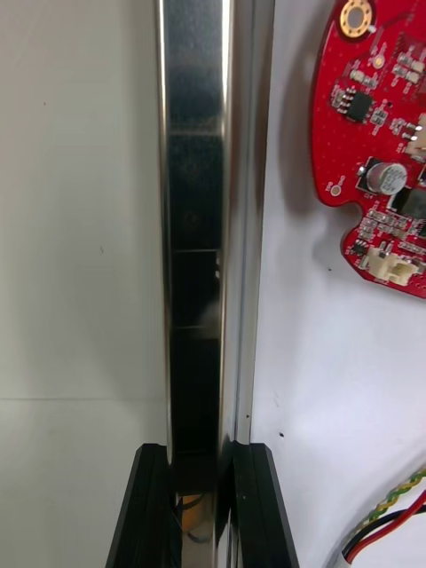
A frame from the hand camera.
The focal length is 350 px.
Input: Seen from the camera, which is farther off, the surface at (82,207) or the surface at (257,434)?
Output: the surface at (257,434)
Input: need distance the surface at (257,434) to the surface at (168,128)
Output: 9.4 cm
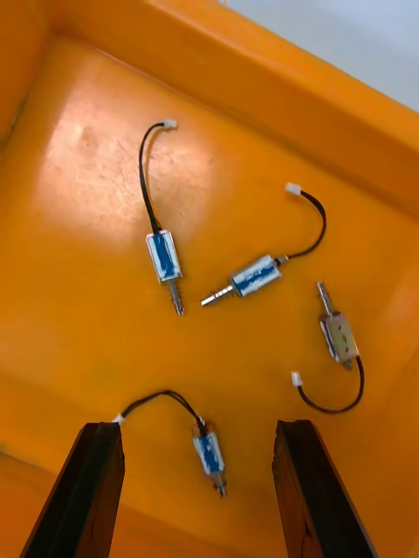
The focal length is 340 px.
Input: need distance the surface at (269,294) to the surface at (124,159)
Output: 12.8 cm
